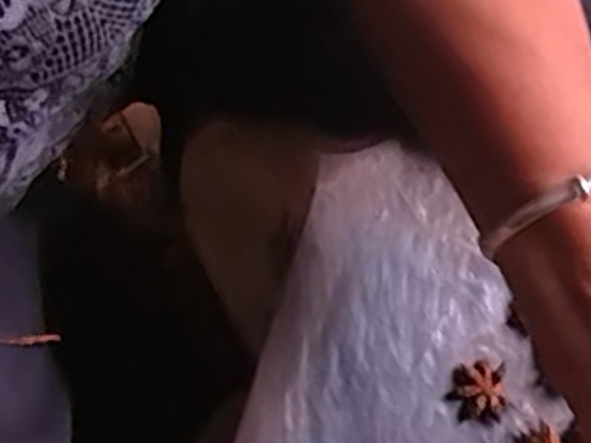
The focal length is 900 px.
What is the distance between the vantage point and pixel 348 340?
435 mm

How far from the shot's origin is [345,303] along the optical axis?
0.440 meters

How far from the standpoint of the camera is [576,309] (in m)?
0.325

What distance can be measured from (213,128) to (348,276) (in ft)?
0.557

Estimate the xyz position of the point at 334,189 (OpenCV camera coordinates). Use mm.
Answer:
(20, -16, 460)

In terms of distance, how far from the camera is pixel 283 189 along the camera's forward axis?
0.559 metres

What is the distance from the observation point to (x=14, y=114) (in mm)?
305

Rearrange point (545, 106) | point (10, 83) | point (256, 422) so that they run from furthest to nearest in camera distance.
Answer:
point (256, 422), point (545, 106), point (10, 83)

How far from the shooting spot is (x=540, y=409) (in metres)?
0.434

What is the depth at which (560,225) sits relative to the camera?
32.5cm

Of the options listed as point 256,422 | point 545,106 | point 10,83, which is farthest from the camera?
point 256,422

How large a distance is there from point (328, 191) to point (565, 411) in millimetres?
155

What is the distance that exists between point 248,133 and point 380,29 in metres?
0.202

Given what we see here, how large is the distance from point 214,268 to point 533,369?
23.2cm

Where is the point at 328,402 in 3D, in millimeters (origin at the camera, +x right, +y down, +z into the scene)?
(15, 85, 425)

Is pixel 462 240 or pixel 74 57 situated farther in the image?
pixel 462 240

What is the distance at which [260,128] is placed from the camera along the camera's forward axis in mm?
547

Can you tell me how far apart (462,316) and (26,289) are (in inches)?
8.99

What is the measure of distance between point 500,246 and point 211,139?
268 mm

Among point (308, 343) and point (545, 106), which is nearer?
point (545, 106)

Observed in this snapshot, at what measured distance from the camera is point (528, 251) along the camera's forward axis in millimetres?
334

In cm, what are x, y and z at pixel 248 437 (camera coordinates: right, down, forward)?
(-2.2, 10.1, 42.4)
